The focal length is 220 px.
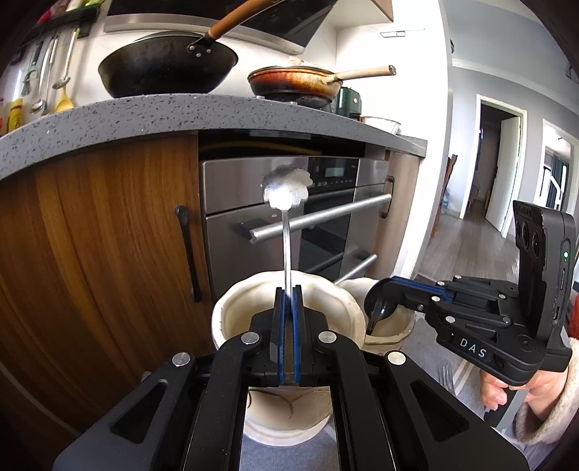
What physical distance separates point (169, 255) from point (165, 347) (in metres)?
0.172

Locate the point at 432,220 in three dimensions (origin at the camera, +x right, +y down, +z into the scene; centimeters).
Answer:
(80.8, -10.5, 106.8)

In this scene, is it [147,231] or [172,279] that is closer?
[147,231]

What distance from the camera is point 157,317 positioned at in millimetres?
279

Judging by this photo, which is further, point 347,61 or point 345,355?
point 347,61

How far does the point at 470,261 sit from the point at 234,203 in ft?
7.067

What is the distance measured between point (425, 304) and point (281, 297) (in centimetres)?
11.3

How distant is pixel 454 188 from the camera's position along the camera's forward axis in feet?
8.880

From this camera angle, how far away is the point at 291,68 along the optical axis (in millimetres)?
492

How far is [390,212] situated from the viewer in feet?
2.591

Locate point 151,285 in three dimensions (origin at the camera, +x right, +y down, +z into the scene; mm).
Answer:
(-189, 63, 259)

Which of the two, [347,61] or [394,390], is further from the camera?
[347,61]

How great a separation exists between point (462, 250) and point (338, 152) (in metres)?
1.984

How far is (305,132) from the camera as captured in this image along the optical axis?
0.320m

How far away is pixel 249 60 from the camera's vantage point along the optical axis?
0.710 metres

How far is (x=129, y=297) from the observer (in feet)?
0.779

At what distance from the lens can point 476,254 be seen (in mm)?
1693

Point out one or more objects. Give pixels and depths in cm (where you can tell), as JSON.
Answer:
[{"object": "silver spoon", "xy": [287, 186]}, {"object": "black spoon", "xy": [378, 308], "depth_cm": 18.7}, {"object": "cream ceramic holder", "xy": [232, 308], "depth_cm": 12.2}, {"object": "countertop", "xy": [145, 112], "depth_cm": 16.0}]
